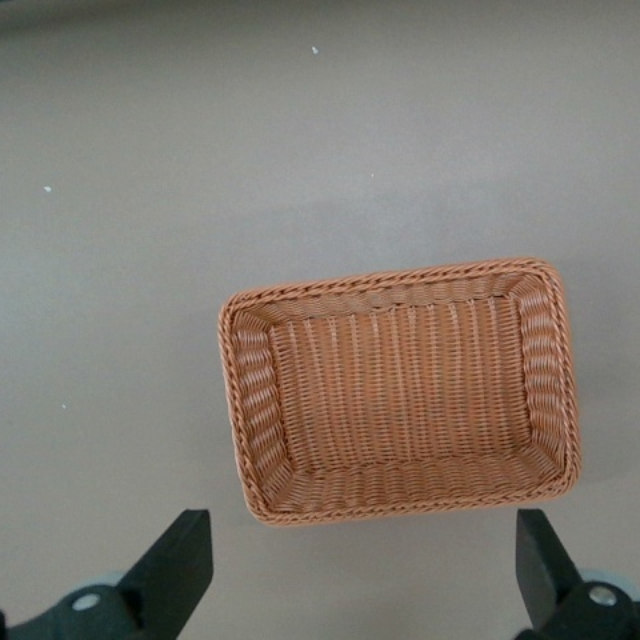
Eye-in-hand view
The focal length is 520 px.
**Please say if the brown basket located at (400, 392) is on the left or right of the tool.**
It's right for the brown basket.

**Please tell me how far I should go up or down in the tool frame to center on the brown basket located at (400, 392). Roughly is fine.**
You'd move 5 centimeters down.

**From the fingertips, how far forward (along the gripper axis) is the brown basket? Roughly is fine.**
It's 40 centimeters.

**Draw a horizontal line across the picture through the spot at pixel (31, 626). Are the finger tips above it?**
Yes.

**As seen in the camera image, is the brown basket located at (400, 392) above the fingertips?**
Yes.

